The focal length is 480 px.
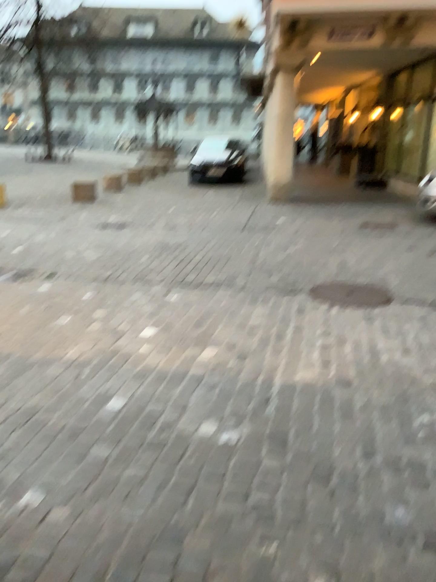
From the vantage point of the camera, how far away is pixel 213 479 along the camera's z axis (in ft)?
6.32

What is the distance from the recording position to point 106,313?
3.72 metres

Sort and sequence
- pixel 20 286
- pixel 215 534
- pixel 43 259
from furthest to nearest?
1. pixel 43 259
2. pixel 20 286
3. pixel 215 534

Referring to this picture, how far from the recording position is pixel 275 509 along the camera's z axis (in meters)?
1.78

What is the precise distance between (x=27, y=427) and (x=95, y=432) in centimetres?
33

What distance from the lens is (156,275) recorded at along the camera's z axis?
450cm

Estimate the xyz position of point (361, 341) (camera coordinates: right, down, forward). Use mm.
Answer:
(992, 388, 3316)

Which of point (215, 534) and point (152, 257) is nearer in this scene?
point (215, 534)

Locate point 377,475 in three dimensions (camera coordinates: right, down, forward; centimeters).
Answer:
(66, 79, 199)

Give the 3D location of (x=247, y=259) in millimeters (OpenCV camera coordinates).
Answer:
(306, -256, 4844)

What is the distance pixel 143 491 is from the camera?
185cm

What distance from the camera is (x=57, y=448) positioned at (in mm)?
2117

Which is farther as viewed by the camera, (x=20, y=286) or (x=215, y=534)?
(x=20, y=286)

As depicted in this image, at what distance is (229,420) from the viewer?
2336mm

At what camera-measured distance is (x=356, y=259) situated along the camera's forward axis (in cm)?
491

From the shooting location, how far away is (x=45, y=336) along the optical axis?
130 inches

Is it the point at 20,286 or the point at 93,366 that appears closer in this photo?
the point at 93,366

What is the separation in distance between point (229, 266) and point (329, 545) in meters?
3.26

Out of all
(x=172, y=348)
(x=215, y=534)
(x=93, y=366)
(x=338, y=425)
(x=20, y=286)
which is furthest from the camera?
(x=20, y=286)

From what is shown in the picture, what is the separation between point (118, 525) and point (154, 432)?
23.2 inches

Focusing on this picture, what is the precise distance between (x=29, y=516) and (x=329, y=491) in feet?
3.67

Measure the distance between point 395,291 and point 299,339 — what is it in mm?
1374

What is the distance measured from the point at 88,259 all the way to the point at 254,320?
2003 mm
